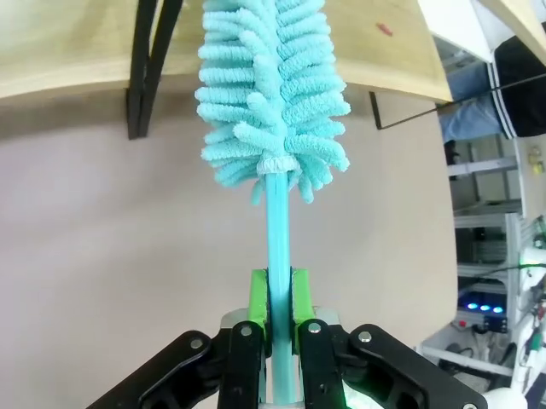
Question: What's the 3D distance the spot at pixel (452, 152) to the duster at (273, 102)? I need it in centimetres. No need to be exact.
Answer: 219 cm

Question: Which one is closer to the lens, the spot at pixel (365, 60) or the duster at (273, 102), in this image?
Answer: the duster at (273, 102)

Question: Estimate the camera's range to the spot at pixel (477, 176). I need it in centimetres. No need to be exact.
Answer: 222 cm

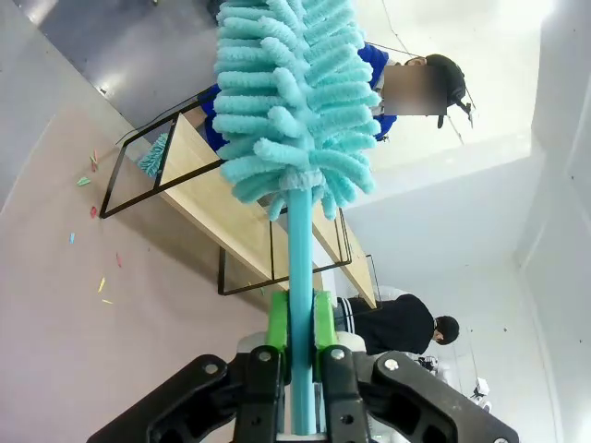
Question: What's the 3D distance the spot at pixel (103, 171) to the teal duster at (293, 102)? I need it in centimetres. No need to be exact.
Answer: 60 cm

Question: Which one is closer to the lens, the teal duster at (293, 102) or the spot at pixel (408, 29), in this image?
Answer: the teal duster at (293, 102)

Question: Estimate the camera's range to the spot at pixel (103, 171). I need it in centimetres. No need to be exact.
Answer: 58 cm

